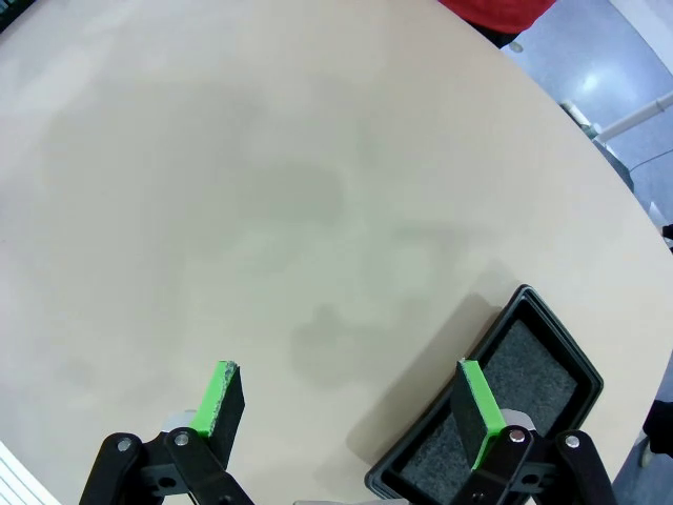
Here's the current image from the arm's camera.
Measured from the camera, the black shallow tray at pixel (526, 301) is 265 millimeters away.
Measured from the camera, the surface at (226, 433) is 105 millimeters away.
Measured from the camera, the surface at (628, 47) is 1606 millimeters away.
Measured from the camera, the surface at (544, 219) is 309 millimeters away.
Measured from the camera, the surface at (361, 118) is 292 millimeters away.
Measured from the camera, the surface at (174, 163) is 262 millimeters away.
